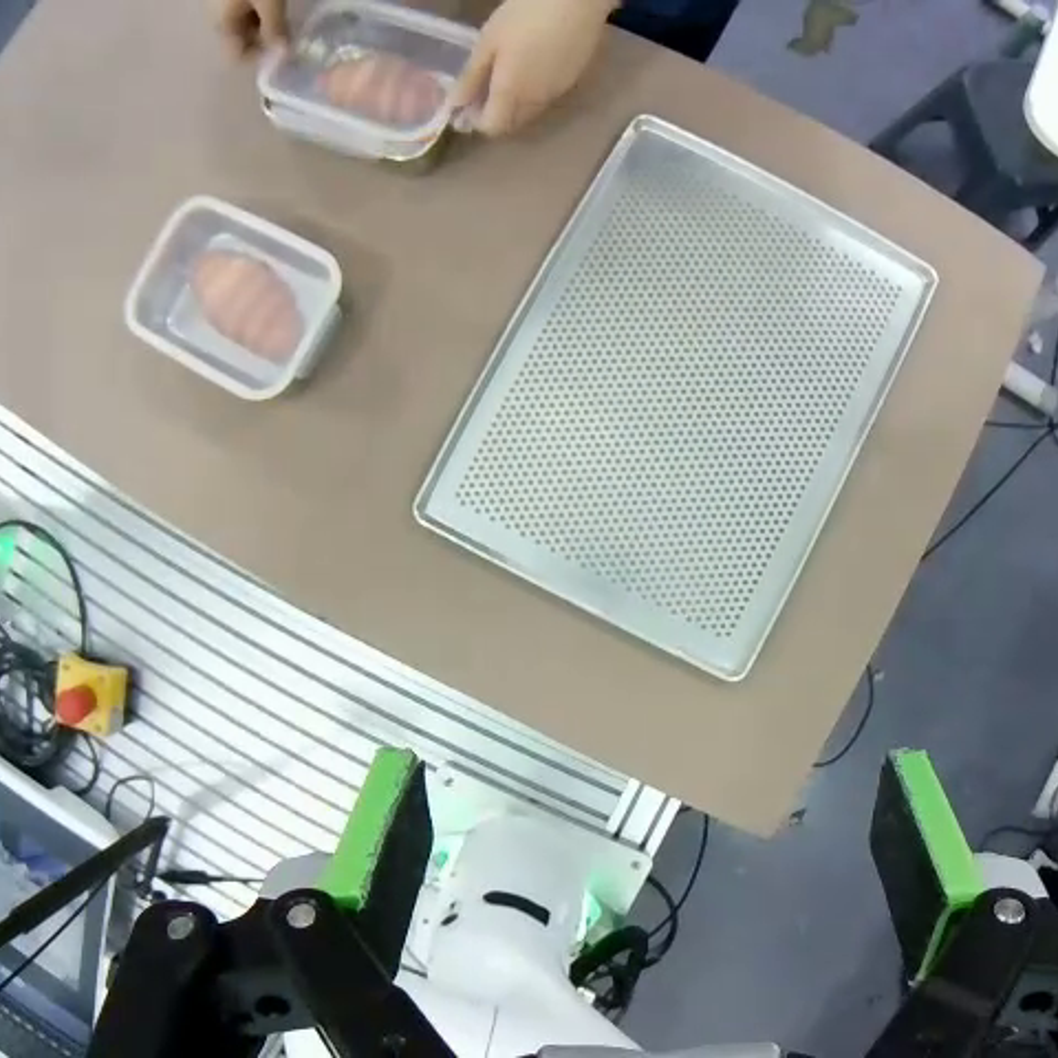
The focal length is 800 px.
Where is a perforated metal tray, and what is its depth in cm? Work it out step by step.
Pixel: (682, 382)
Edge pixels: (519, 309), (843, 480)
Apparent size = sqrt((843 - 519)^2 + (480 - 309)^2) = 366 px
Real size: about 30.7 cm
Distance from the camera = focal length * real size / apparent size = 800 * 30.7 / 366 = 67.1 cm
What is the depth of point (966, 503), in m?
1.624
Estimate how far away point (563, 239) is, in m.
0.630
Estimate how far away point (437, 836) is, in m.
0.762
